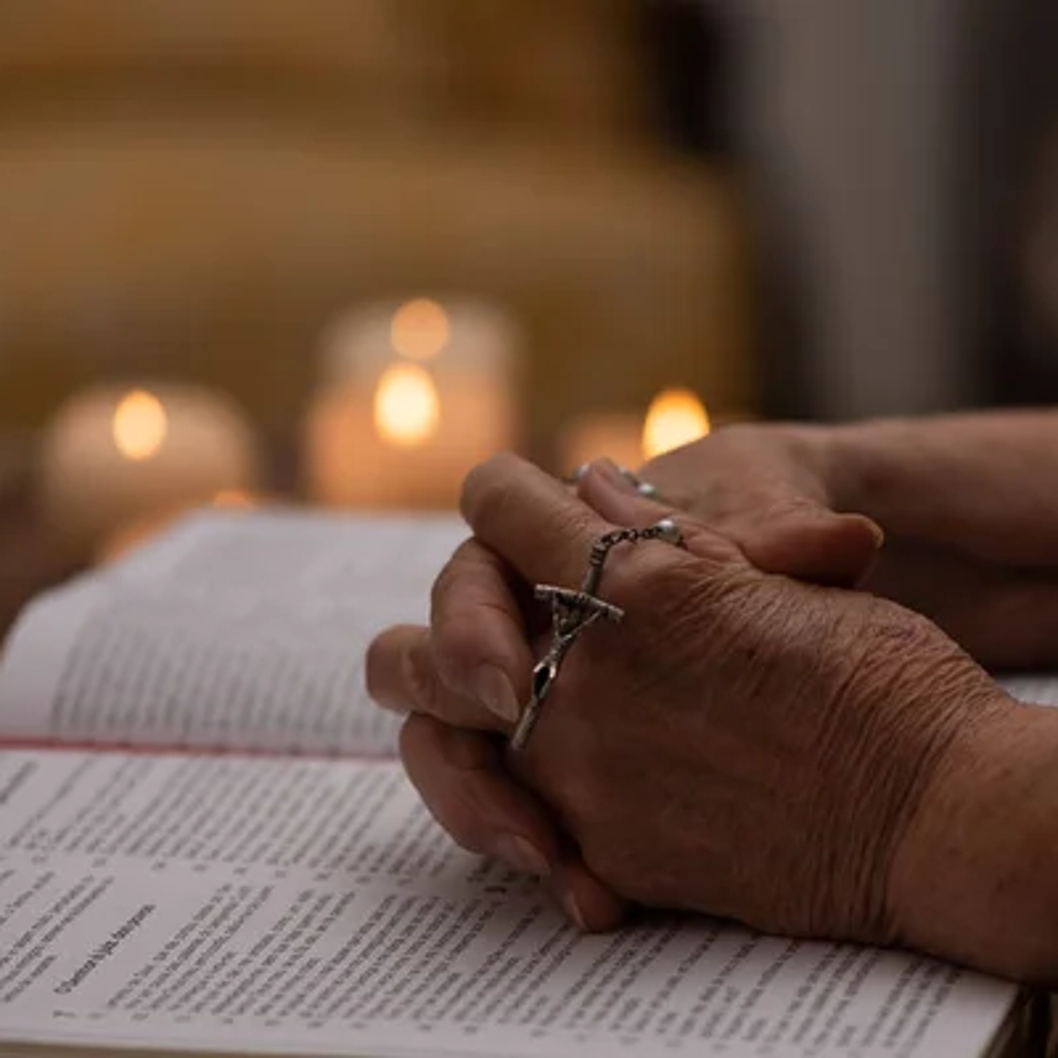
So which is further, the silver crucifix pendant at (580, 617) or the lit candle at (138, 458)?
the lit candle
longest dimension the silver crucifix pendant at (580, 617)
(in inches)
1.8 inches
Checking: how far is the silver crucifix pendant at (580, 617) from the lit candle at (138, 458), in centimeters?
46.6 centimeters
